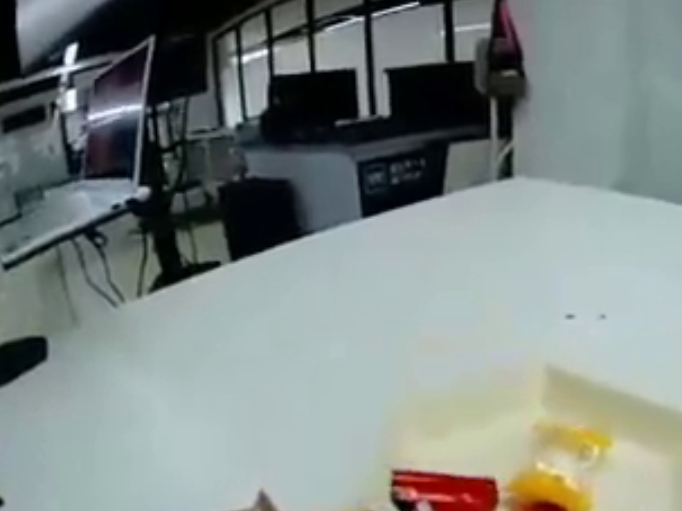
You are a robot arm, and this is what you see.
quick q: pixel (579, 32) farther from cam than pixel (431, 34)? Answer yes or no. No.
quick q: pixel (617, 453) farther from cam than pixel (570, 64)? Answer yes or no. No.
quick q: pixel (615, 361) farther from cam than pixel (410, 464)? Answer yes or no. Yes.
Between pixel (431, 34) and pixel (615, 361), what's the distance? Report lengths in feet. 12.2
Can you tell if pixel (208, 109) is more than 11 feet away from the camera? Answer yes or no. Yes.
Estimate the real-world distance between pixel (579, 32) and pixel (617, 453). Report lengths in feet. 8.1
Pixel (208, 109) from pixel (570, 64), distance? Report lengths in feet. 14.5
